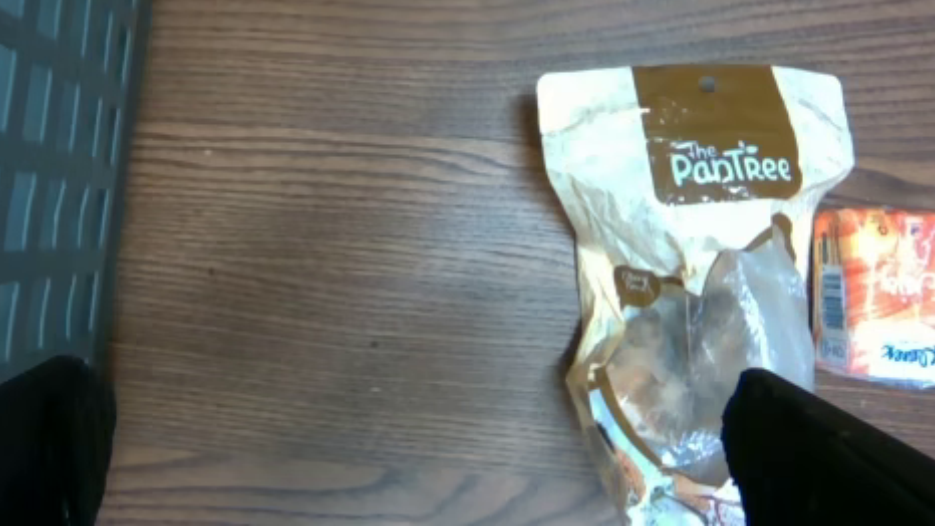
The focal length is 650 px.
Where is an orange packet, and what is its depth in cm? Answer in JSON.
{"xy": [883, 278], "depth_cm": 29.1}
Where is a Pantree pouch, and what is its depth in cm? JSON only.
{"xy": [697, 153], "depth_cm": 28.1}
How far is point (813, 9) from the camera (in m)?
0.335
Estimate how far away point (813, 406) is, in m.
0.078
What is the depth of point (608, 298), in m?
0.309
